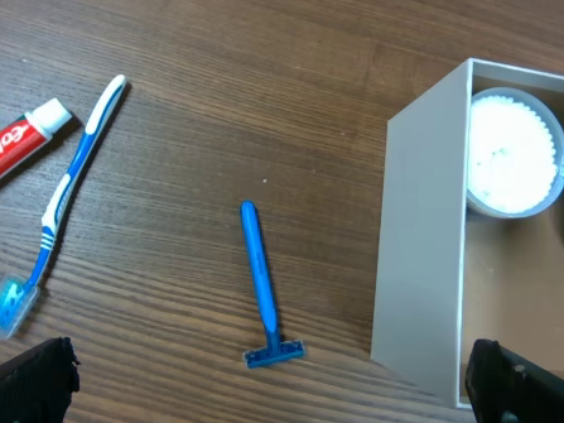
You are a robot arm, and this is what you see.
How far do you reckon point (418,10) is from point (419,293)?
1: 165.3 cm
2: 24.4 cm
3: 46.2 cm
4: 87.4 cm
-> 2
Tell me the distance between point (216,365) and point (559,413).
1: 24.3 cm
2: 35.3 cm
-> 1
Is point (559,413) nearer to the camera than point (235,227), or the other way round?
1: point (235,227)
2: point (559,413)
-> 2
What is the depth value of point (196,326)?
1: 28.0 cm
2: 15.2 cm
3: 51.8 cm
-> 1
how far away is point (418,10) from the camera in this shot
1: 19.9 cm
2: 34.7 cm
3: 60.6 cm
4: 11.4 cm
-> 2
